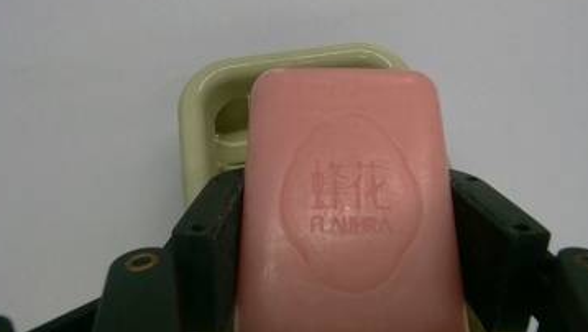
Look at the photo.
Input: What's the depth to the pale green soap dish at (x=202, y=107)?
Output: roughly 12.2 cm
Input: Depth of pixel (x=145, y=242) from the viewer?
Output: roughly 13.1 cm
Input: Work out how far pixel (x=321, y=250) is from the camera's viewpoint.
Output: roughly 7.5 cm
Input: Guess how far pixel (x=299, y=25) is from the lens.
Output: roughly 17.7 cm
